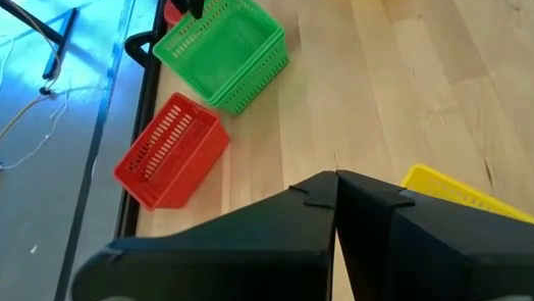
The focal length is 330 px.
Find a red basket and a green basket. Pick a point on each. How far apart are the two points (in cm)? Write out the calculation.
Red basket: pixel (180, 144), depth ≈ 53.4 cm
Green basket: pixel (223, 50), depth ≈ 56.1 cm
Difference in the image plane ≈ 17.0 cm
Depth difference = 56.1 - 53.4 = 2.7 cm
Distance = sqrt(difference in the image plane^2 + depth difference^2) = sqrt(17.0^2 + 2.7^2) = 17.2 cm
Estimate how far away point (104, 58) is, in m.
2.570
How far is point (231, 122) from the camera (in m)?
0.523
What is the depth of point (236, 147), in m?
0.495
